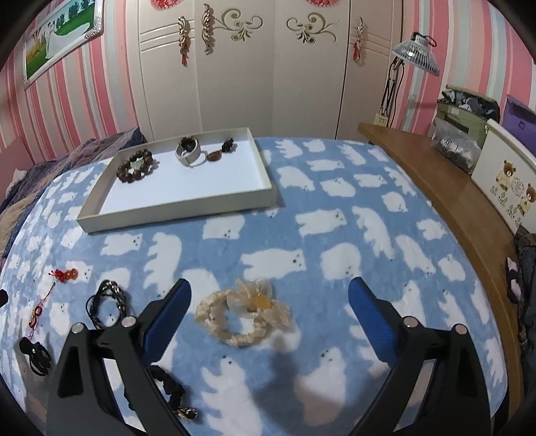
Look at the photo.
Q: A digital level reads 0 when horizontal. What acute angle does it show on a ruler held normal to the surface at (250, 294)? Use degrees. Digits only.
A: 60
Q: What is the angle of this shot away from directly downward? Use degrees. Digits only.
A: 44
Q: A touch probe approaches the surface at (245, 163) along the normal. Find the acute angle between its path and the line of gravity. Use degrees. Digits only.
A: 0
